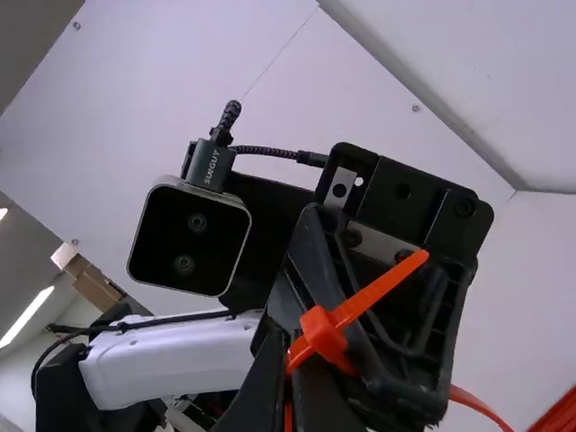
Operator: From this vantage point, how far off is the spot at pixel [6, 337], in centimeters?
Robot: About 348 cm.
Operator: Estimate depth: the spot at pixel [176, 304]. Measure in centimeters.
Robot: About 83 cm.
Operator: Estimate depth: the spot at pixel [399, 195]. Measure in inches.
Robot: About 6 in.
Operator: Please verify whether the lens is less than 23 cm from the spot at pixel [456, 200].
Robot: Yes.
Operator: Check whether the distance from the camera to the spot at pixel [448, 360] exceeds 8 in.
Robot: No.
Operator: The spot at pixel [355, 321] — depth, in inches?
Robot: About 3 in.
